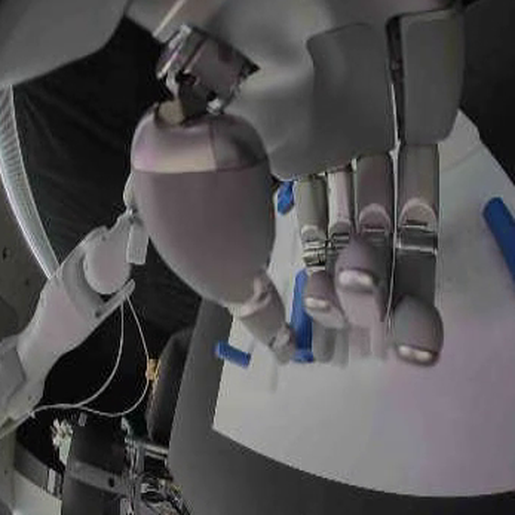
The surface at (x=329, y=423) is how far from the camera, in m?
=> 0.106 metres
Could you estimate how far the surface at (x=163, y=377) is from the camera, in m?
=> 1.172 metres
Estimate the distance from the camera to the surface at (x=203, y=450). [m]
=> 0.258 metres
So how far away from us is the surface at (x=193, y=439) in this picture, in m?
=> 0.310 metres
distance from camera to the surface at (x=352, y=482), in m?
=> 0.075 metres
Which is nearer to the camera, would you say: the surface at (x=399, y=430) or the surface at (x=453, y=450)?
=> the surface at (x=453, y=450)
